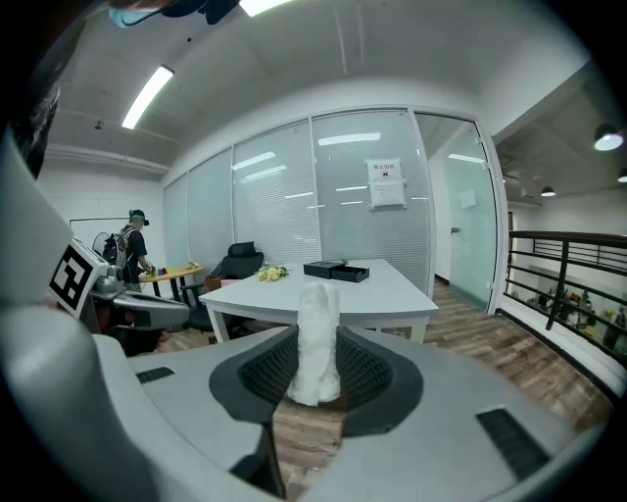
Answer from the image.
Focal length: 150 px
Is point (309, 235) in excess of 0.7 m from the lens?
yes
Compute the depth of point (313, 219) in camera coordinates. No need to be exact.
Roughly 1.5 m from the viewpoint.
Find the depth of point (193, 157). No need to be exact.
Around 1.9 m.
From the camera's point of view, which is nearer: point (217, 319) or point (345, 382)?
Point (345, 382), it seems.
